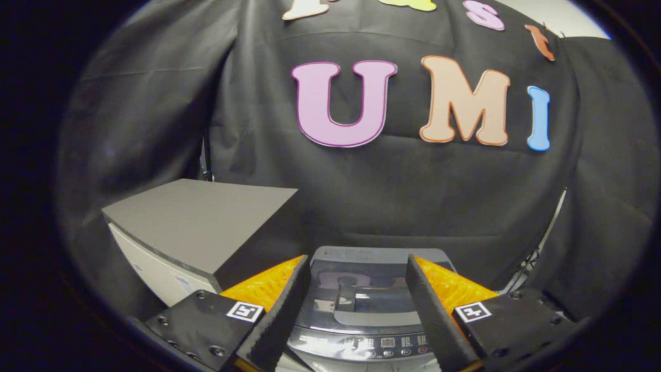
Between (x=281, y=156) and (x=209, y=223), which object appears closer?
(x=209, y=223)

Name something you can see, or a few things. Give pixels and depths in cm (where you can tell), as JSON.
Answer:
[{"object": "washing machine lid", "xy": [360, 296]}, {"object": "grey cabinet", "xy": [199, 224], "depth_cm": 27.4}]

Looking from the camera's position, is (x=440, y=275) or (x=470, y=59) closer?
(x=440, y=275)

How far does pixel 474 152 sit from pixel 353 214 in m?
0.46

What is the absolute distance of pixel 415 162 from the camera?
1.865ft

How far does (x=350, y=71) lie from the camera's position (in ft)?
1.70

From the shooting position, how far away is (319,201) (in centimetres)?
68.0

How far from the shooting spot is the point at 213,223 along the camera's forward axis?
0.28 m

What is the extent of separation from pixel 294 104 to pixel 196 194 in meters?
0.41

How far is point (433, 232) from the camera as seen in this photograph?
0.63 metres

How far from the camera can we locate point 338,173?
0.63 m

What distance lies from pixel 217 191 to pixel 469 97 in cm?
73.6

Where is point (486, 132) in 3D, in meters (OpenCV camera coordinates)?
(0.469, -0.189, 0.477)

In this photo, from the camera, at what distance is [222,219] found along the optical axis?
30.3 centimetres

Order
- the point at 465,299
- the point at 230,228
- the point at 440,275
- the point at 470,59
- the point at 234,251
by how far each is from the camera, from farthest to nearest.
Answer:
the point at 470,59, the point at 230,228, the point at 234,251, the point at 440,275, the point at 465,299

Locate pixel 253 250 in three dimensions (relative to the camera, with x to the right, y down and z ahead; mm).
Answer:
(-111, 103, 264)

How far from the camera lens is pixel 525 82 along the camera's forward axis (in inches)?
14.76

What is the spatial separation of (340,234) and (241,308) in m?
0.65
